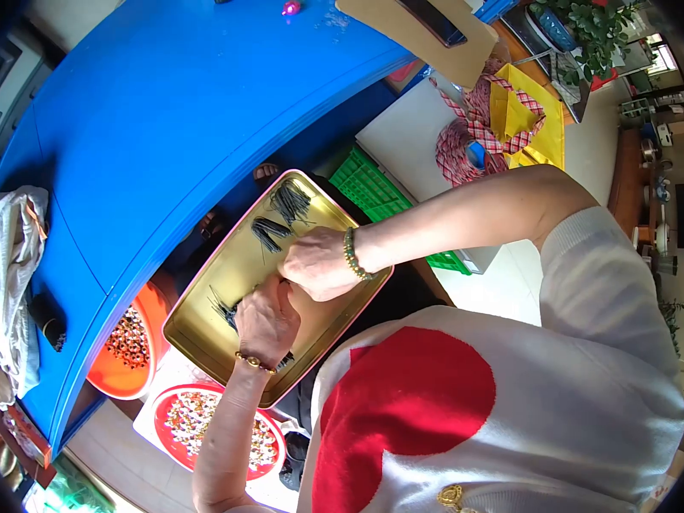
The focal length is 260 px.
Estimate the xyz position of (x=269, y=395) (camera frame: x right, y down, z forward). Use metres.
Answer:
(-0.112, 0.214, 0.353)

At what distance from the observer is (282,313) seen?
274 mm

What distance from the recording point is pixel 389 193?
0.65 meters

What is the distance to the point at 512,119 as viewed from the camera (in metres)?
0.49

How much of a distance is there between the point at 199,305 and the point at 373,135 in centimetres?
46.3

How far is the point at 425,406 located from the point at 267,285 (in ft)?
0.68

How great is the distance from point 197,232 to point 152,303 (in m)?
0.30

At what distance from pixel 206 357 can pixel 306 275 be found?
23.6 centimetres

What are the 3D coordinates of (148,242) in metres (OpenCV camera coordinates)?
(-0.250, -0.019, 0.272)

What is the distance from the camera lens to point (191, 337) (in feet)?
1.13

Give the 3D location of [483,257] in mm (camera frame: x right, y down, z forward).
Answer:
(338, 1, 563)

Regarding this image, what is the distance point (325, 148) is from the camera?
2.749 ft

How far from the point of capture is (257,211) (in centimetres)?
35.5

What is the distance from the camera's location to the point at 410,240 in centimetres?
21.8

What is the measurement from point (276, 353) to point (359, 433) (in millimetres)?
120

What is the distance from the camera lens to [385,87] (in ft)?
2.71

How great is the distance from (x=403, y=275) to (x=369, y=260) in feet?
1.00

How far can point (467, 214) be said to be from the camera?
19.2 cm
